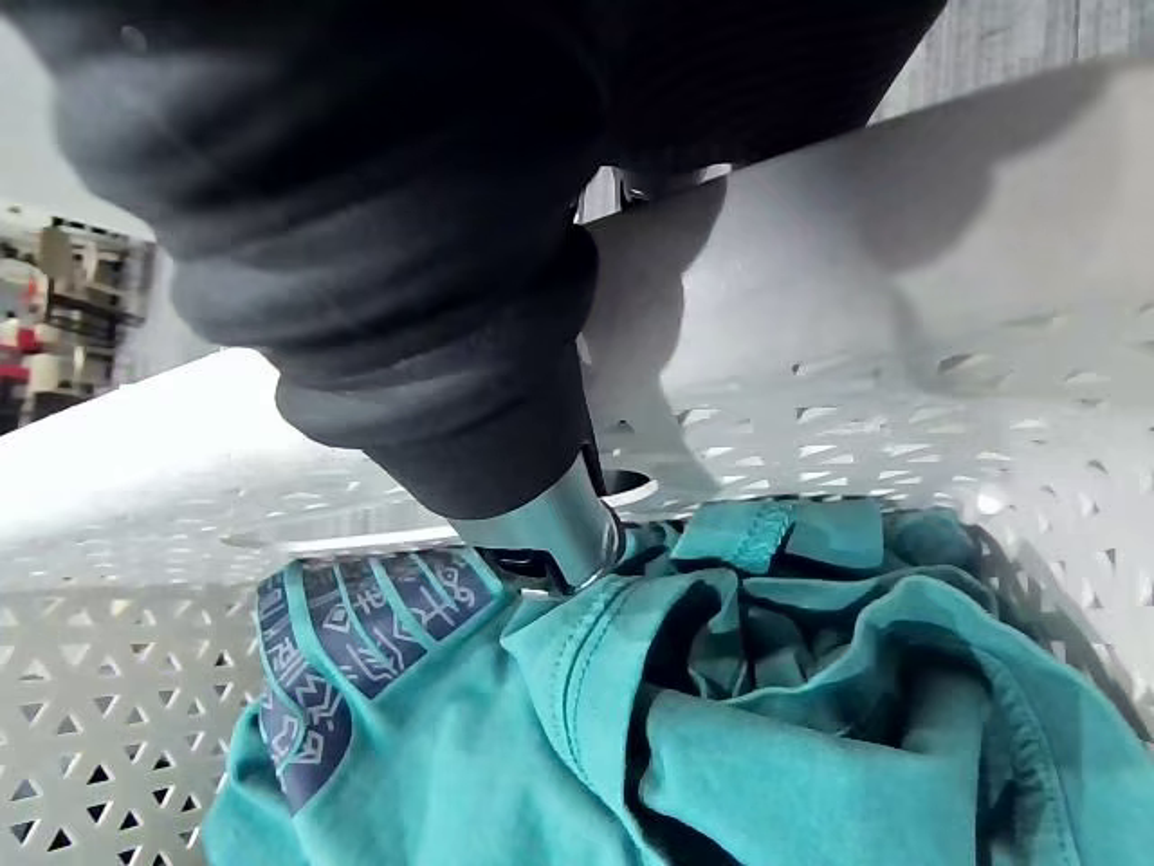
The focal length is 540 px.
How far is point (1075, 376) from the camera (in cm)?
7.5
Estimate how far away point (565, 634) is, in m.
0.122
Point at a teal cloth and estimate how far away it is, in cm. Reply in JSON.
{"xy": [722, 722], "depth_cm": 9.7}
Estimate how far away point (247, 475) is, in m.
0.091
